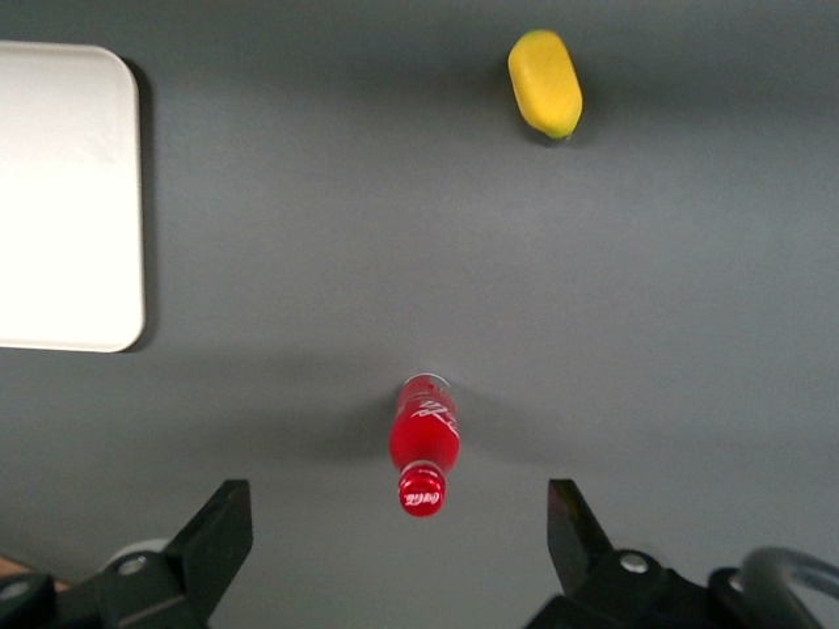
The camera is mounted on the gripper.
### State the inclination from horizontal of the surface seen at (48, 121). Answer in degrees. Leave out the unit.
0

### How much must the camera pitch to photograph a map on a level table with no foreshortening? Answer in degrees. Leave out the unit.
7

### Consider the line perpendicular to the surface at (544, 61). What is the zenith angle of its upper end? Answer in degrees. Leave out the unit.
7

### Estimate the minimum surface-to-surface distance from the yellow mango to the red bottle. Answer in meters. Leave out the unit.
0.224

